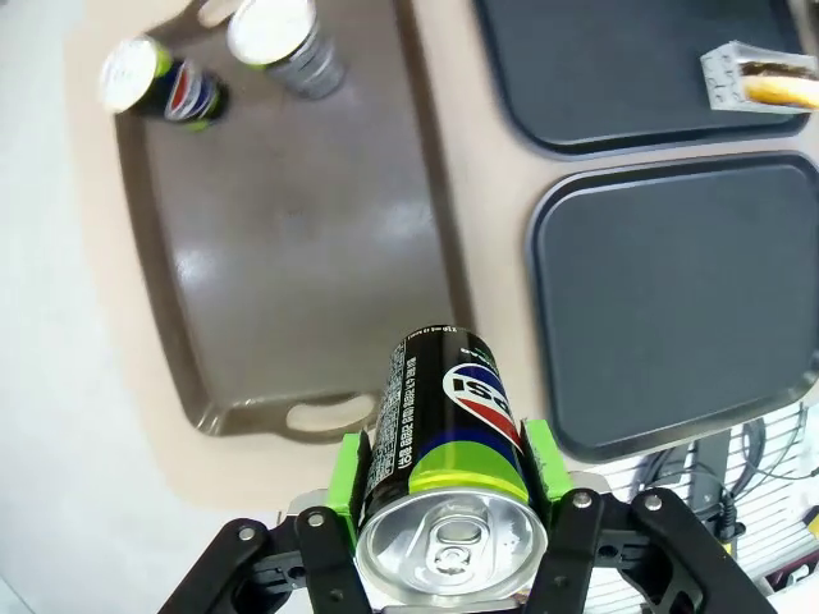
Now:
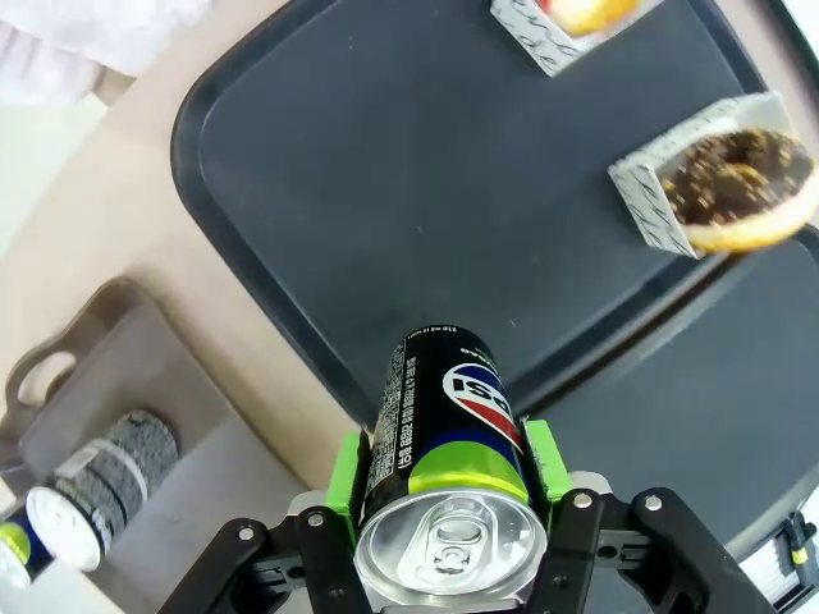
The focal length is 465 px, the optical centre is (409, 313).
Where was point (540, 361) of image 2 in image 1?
[627, 139]
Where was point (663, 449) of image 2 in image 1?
[686, 264]
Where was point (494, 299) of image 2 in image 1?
[612, 85]
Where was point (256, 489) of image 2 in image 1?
[378, 144]
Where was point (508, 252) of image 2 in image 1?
[630, 64]
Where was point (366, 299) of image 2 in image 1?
[535, 45]
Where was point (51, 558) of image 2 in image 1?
[164, 106]
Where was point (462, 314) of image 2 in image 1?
[590, 83]
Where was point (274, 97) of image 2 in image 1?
out of view
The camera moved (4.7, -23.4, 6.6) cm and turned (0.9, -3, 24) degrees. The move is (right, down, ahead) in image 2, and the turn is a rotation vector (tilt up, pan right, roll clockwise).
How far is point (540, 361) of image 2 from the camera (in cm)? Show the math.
Match in image 1: (627, 139)
Lens distortion: too large to triangulate
Depth ~ 26.8 cm
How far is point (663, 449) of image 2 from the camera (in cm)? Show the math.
Match in image 1: (686, 264)
Lens distortion: too large to triangulate
Depth ~ 28.3 cm
